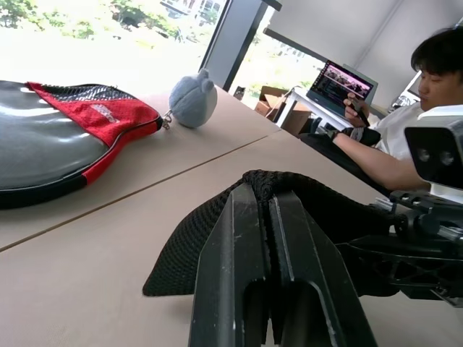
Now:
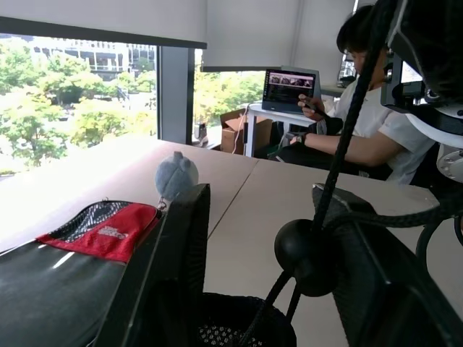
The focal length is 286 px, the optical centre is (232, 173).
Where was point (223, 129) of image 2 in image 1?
[260, 101]
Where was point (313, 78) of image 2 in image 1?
[369, 88]
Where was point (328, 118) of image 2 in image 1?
[367, 128]
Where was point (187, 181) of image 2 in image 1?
[202, 105]
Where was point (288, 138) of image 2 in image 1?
[318, 131]
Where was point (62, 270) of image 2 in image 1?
[37, 118]
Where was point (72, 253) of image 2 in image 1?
[56, 111]
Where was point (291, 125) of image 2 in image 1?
[327, 124]
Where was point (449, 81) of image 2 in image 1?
moved
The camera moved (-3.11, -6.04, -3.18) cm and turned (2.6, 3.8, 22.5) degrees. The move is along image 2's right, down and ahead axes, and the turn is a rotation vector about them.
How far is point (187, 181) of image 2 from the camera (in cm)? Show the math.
In image 1: (202, 105)
Lens distortion: small
Without the rotation = (202, 105) rotated by (-2.6, -3.8, -22.5) degrees = (162, 138)
Parallax in y = 138 - 181 = -43 px
Pixels from centre = 138 - 173 = -35 px
Depth = (focal length * move down - pixels from centre * move ahead) / parallax = (286 * (-6.04) - (-35) * (-3.18)) / (-43) = (-1727.44 - 111.3) / (-43) = -1838.74 / (-43) = 42.8 cm
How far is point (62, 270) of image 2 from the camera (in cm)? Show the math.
In image 1: (37, 118)
Lens distortion: too large to triangulate
Depth ≈ 28.1 cm
